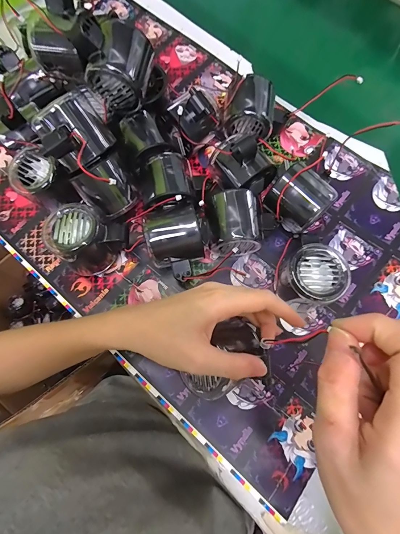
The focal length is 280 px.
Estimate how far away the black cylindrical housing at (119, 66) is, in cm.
27.4
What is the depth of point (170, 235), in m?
0.264
